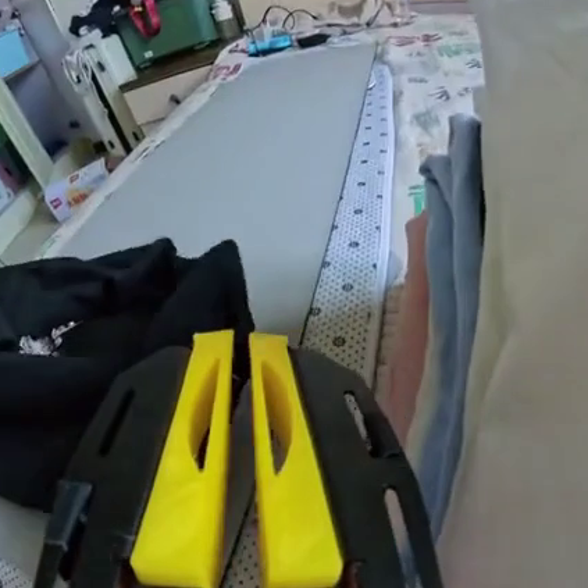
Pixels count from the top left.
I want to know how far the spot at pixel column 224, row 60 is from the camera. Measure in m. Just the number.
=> 1.588
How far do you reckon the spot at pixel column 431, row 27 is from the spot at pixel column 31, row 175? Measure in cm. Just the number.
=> 262.1
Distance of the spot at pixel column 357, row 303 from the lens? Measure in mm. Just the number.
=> 403
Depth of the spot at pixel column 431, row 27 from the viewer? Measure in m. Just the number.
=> 1.448
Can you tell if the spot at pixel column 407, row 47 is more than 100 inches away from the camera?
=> No
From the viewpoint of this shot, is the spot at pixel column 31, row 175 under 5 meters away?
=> Yes
